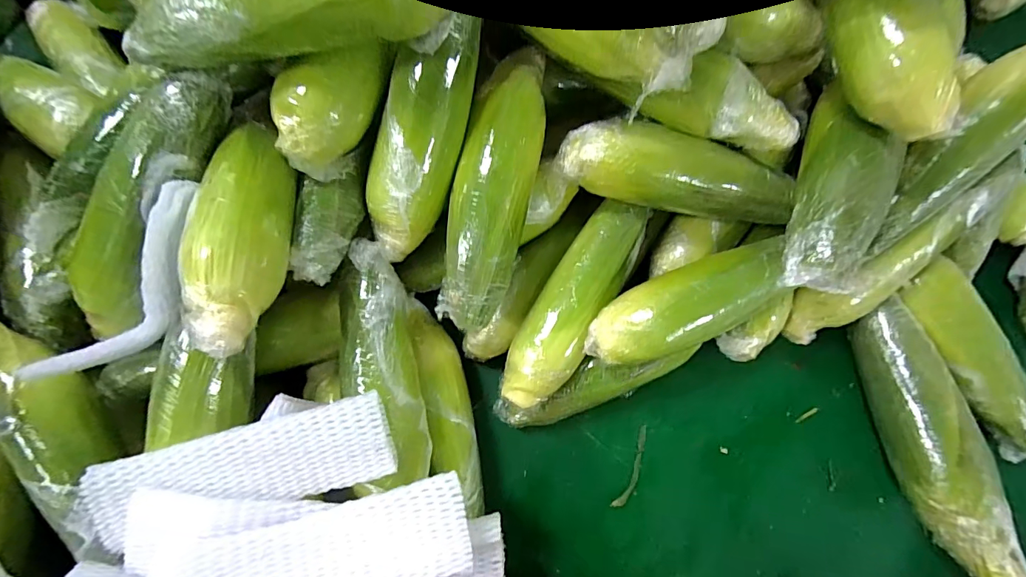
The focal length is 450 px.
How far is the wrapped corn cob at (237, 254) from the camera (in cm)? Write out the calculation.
Edges: (266, 127), (209, 355)
Actual size ≈ 15.5 cm
Size in pixels = √((266 − 209)² + (355 − 127)²) = 235 px
Distance = focal length × actual size / size in pixels = 450 × 15.5 / 235 = 29.7 cm
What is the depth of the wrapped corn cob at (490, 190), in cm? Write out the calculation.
Edges: (526, 48), (459, 329)
Actual size ≈ 22.8 cm
Size in pixels = √((526 − 459)² + (329 − 48)²) = 289 px
Distance = focal length × actual size / size in pixels = 450 × 22.8 / 289 = 35.5 cm
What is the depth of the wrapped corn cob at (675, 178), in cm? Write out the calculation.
Edges: (560, 145), (792, 200)
Actual size ≈ 19.6 cm
Size in pixels = √((792 − 560)² + (200 − 145)²) = 238 px
Distance = focal length × actual size / size in pixels = 450 × 19.6 / 238 = 37.1 cm
